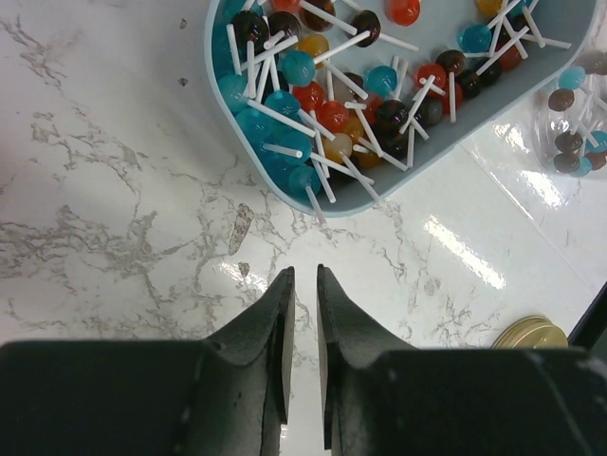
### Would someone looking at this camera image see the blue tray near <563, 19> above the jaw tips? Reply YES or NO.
YES

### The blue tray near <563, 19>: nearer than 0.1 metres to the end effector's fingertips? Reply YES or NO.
NO

